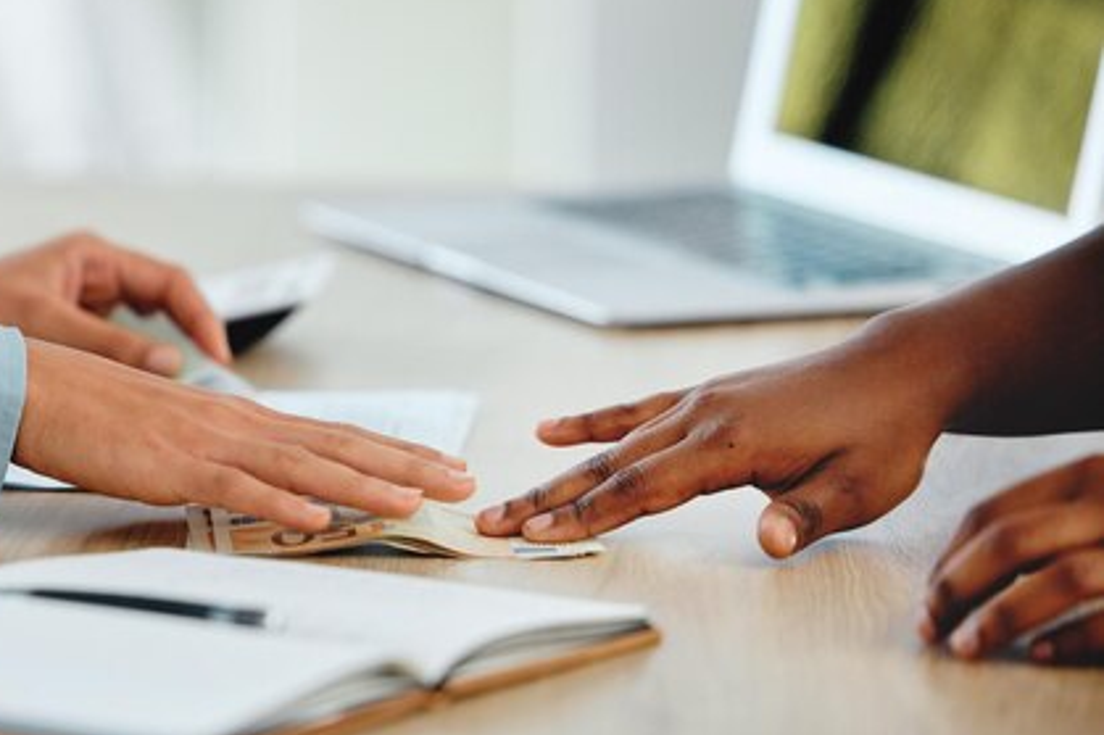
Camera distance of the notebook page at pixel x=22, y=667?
1.19 meters.
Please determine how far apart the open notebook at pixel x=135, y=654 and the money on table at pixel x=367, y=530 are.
0.22 meters.
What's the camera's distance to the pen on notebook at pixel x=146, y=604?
1.28 meters.
